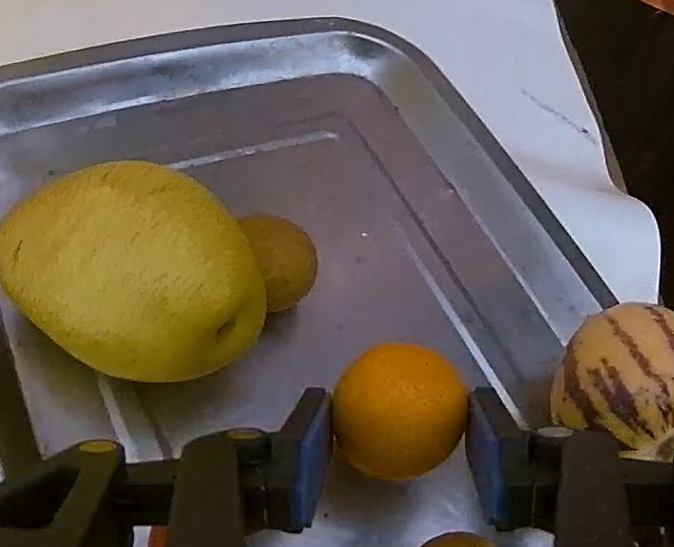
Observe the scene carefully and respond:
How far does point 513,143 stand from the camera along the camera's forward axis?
0.287 m

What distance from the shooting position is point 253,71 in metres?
0.250

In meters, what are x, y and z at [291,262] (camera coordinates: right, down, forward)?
(-0.012, -0.003, 0.182)

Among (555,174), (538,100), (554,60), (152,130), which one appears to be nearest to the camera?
(152,130)

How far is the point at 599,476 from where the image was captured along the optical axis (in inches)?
3.29

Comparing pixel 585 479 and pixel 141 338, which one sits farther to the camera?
pixel 141 338

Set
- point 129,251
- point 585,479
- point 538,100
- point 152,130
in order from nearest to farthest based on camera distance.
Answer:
point 585,479 → point 129,251 → point 152,130 → point 538,100

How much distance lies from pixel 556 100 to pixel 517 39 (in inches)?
2.02

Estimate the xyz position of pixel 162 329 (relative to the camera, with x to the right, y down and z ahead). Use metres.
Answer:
(-0.038, 0.012, 0.143)

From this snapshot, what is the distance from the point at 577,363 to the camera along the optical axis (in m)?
0.165

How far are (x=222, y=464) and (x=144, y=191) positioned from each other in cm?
7.6

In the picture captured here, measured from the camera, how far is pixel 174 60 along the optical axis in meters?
0.232

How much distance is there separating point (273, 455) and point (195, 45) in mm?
176

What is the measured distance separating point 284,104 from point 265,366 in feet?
0.360

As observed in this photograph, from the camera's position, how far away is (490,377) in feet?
0.663

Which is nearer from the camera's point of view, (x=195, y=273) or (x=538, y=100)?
(x=195, y=273)

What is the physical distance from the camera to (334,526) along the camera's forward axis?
16.4cm

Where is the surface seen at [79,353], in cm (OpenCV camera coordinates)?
(-6.1, 1.9, 14.9)

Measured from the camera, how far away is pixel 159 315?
0.465 feet

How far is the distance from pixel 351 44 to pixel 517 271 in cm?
11.6

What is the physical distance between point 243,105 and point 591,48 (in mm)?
650

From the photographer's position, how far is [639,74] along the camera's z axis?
77.7 centimetres

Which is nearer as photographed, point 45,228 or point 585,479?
point 585,479
